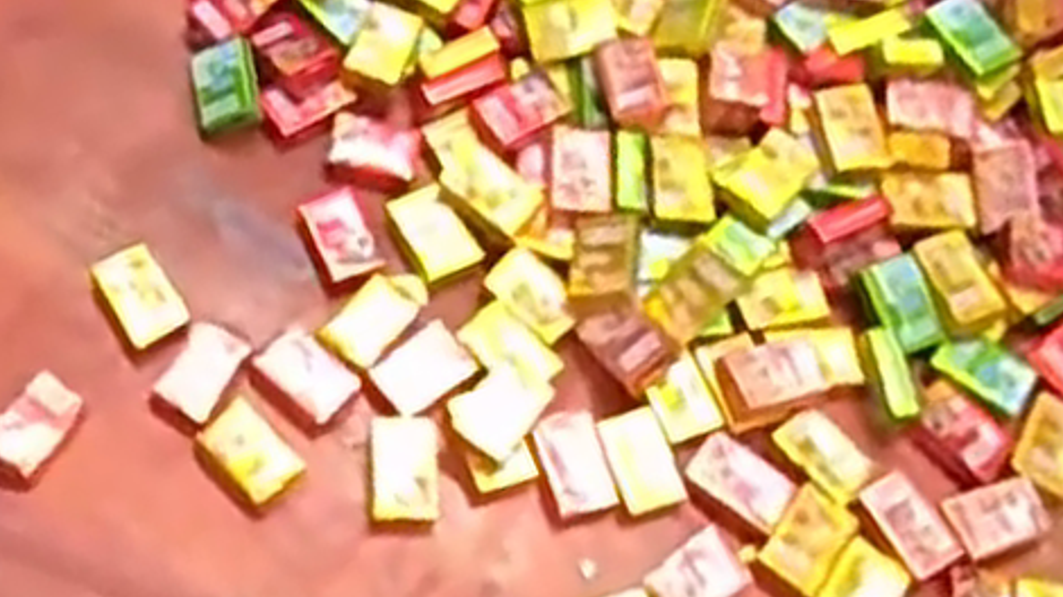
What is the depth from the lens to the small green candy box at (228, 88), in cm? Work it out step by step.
Edges: (216, 44), (233, 131)
Physical size across the view ≈ 2.5 cm
Size in the image = √((233 − 216)² + (131 − 44)²) = 89 px
Focal length ≈ 1540 px
Distance from the camera = focal length × physical size ÷ size in the image = 1540 × 2.5 ÷ 89 = 43.3 cm
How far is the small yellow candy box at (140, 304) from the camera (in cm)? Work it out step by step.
Edges: (113, 252), (163, 340)
Physical size across the view ≈ 2.7 cm
Size in the image = √((163 − 113)² + (340 − 252)²) = 101 px
Distance from the camera = focal length × physical size ÷ size in the image = 1540 × 2.7 ÷ 101 = 41.2 cm
